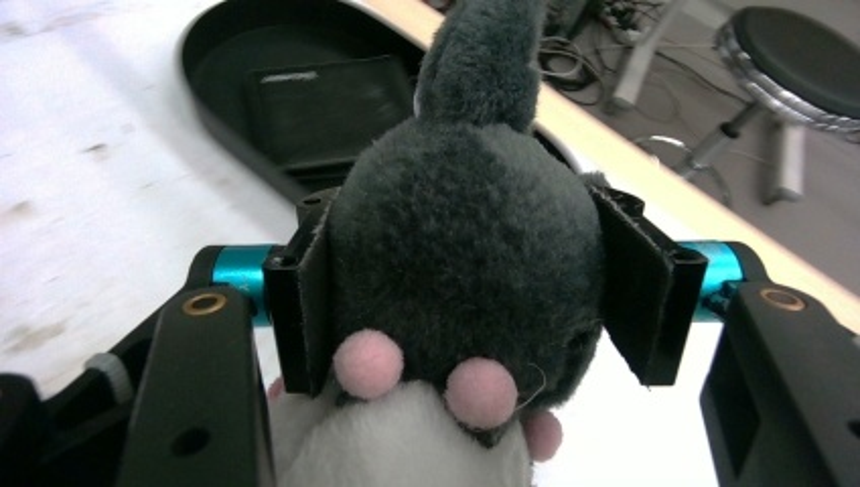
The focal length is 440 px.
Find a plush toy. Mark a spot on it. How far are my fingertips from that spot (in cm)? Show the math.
Where the fingertips would meet: pixel (464, 268), depth ≈ 11.2 cm
Plush toy: pixel (463, 226), depth ≈ 7.9 cm
Forward = object depth − fingertip depth = 7.9 − 11.2 = -3.3 cm
Right of the fingertips ≈ -0.3 cm
Down from the fingertips ≈ -1.0 cm
Total distance = √(forward² + right² + down²) = √((-3.3)² + (-0.3)² + (-1.0)²) = 3.5 cm
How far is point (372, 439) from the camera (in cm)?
7.1
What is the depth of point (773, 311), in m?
0.067
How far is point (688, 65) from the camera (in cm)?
169.1
